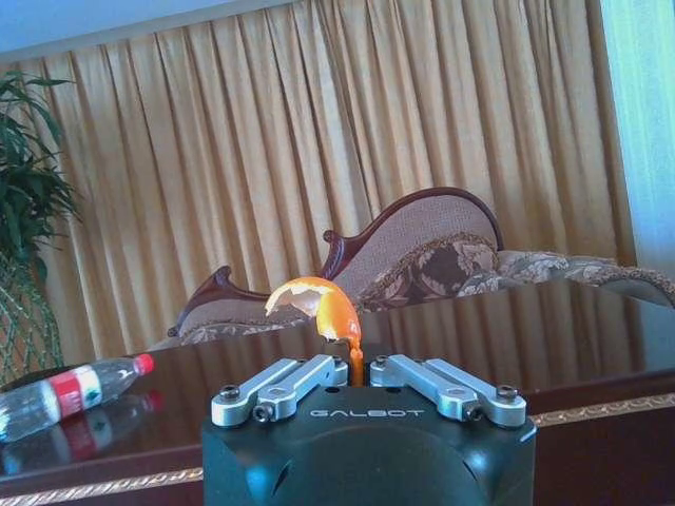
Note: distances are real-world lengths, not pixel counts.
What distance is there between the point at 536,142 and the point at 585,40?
649 millimetres

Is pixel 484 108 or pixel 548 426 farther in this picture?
pixel 484 108

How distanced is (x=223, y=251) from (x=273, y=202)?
17.25 inches

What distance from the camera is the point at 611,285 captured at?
1102mm

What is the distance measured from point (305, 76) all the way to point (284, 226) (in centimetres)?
90.5

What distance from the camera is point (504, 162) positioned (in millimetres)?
2496

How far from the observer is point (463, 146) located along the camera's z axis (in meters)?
2.508

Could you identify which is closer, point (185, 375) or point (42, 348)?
point (185, 375)

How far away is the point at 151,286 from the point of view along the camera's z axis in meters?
2.632

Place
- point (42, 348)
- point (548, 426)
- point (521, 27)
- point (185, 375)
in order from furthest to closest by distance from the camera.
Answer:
point (521, 27) > point (42, 348) > point (185, 375) > point (548, 426)

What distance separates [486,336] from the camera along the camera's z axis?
596 mm

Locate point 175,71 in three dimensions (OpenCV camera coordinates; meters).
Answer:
(-0.962, -1.124, 2.503)

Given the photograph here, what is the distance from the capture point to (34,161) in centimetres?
204.3

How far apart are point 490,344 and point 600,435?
170mm

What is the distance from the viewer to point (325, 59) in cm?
243.5

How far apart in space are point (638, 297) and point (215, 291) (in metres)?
1.696

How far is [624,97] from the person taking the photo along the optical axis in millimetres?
1972

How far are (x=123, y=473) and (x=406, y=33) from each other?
266.3cm

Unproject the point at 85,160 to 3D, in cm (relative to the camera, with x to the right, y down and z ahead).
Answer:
(-154.8, -59.1, 256.5)

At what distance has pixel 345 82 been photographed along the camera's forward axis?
2482 mm

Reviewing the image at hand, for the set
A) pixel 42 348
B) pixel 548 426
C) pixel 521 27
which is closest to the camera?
pixel 548 426

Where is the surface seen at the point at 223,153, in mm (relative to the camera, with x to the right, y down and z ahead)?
(-677, -626, 2533)

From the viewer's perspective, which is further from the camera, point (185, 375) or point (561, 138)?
point (561, 138)
